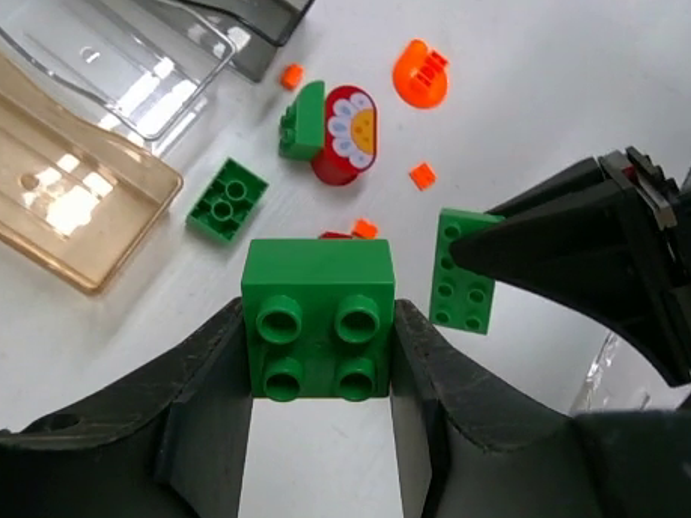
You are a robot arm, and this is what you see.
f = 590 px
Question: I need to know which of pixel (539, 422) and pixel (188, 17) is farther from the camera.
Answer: pixel (188, 17)

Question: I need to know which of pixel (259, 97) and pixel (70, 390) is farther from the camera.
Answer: pixel (259, 97)

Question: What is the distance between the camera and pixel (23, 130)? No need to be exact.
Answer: 35 cm

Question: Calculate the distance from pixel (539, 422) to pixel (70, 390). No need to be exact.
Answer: 33 cm

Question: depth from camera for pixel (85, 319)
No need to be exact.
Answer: 35 cm

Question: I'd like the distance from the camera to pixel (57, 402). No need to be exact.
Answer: 34 cm

